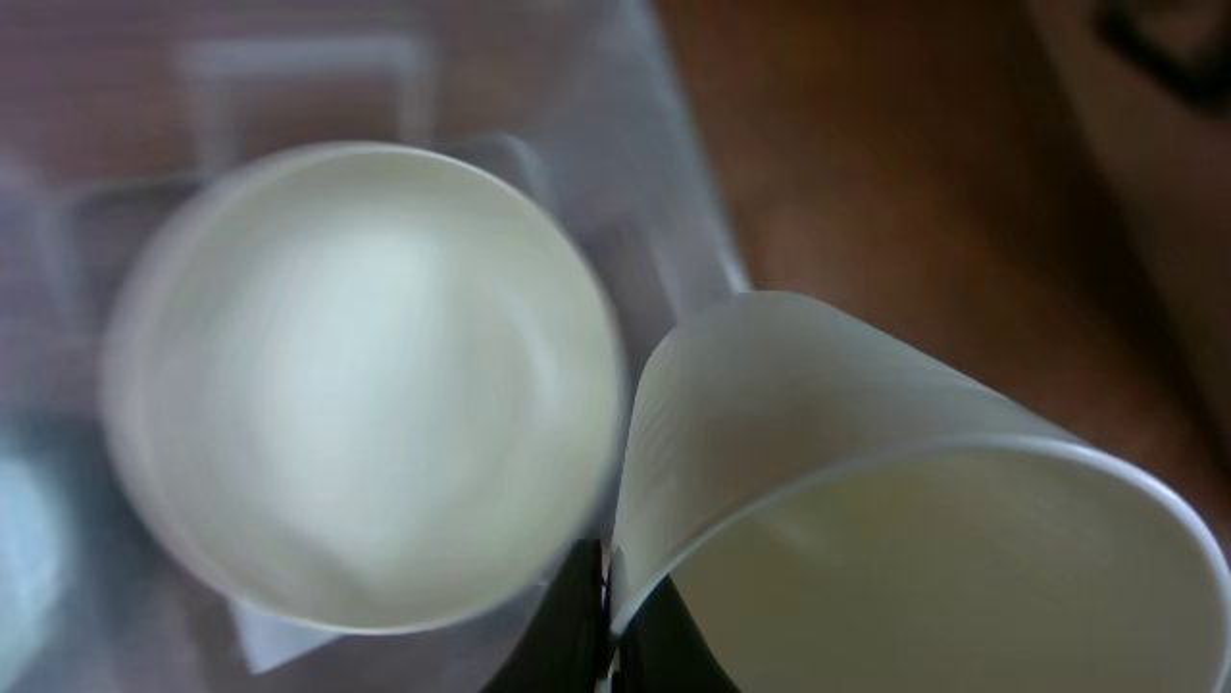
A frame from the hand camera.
[INFO] width (the cream bowl): 8 inches
[INFO] the cream bowl z distance from camera: 12 inches
[INFO] the pale translucent cup at (x=904, y=520) ↔ the cream bowl at (x=366, y=385) distance: 10 inches
